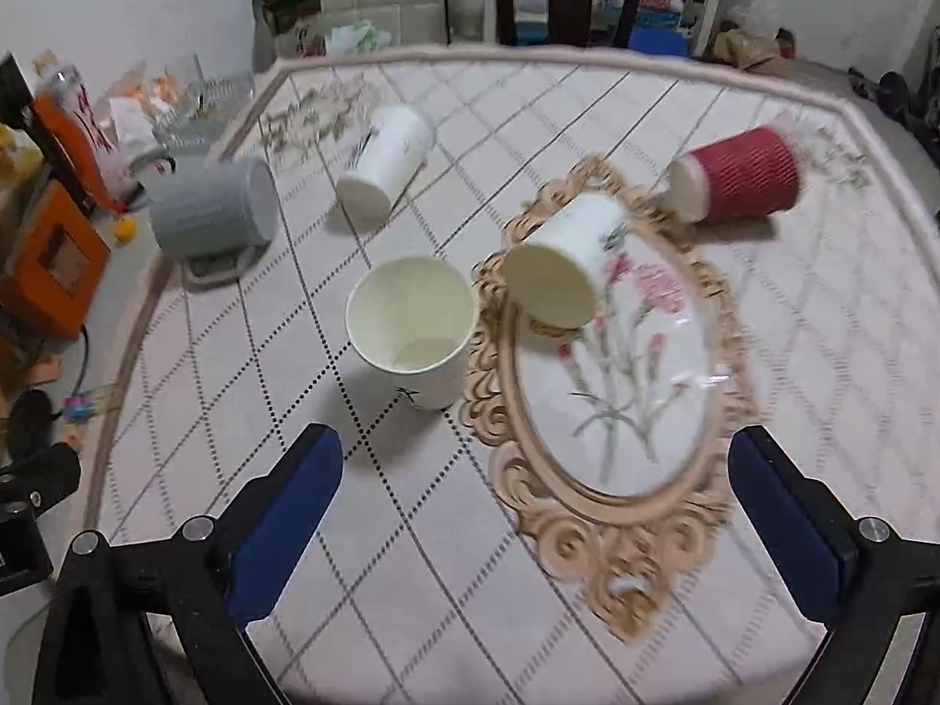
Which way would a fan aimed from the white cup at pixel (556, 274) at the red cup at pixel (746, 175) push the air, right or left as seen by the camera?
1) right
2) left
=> 1
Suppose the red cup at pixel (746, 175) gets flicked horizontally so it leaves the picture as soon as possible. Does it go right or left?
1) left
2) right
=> 2
